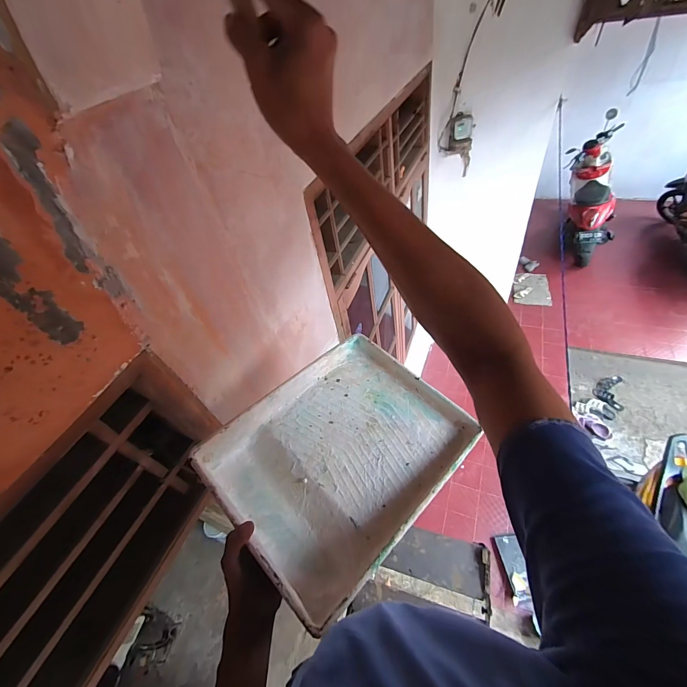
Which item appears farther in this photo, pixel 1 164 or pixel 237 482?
pixel 237 482

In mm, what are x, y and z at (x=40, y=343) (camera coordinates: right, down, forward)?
(-313, 0, 337)

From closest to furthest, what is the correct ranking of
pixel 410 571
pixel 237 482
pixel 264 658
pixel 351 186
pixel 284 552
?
1. pixel 351 186
2. pixel 264 658
3. pixel 284 552
4. pixel 237 482
5. pixel 410 571

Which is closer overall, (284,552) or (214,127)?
(284,552)

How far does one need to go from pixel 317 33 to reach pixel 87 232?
1.001 feet

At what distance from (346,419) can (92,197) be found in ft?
1.452

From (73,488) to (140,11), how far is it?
0.560m

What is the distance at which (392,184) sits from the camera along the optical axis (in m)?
1.376

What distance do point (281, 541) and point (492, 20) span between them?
98.50 inches

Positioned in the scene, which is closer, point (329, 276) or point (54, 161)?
point (54, 161)

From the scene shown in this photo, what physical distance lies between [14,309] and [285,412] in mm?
356

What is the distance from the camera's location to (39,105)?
0.989 ft

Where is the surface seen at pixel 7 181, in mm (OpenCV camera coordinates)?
(-301, -145, 293)

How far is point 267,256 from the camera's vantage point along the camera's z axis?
2.267 feet

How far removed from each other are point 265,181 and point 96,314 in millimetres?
416

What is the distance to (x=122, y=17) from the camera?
320 mm

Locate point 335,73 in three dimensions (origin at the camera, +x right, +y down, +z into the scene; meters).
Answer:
(-0.020, -0.695, 0.843)

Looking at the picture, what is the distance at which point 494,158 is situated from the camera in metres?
2.239

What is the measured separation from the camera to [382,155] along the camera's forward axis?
1.231 meters

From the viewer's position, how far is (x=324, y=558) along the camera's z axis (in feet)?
1.455

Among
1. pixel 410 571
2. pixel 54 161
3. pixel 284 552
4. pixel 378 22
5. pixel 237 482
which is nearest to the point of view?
pixel 54 161

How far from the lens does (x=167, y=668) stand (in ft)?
5.916

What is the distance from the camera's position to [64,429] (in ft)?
1.237
